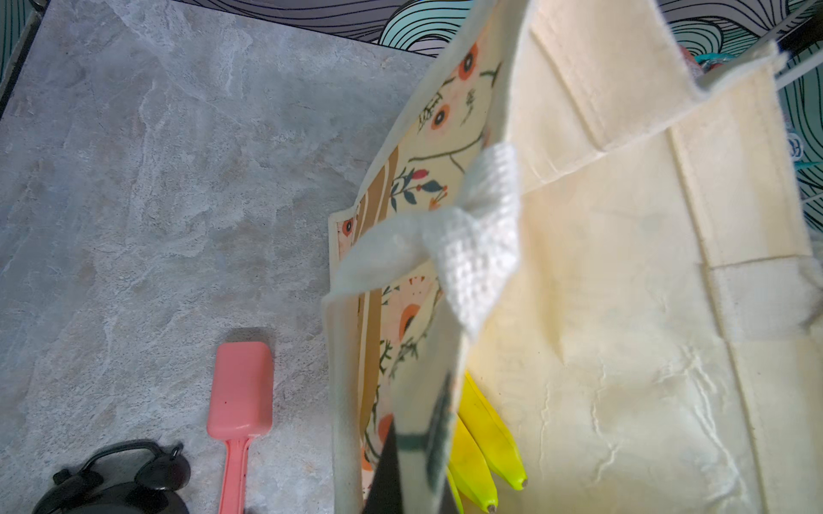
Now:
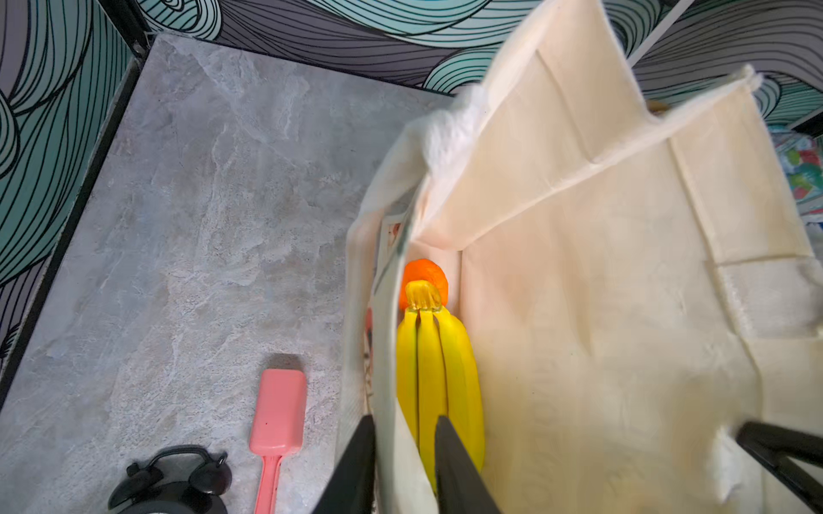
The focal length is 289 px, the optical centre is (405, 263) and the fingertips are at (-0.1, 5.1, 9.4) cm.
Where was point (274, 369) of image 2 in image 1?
[230, 343]
